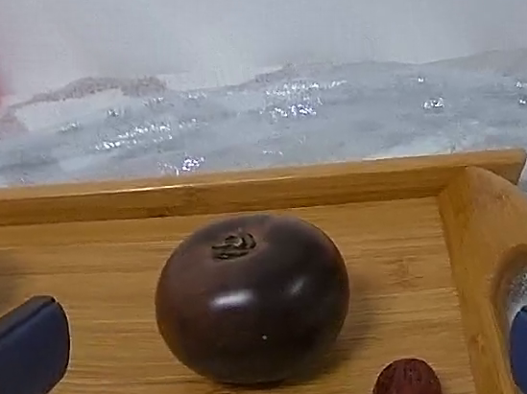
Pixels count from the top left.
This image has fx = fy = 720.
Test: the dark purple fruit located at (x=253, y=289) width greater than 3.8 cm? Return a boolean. true
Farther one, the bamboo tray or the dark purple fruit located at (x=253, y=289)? bamboo tray
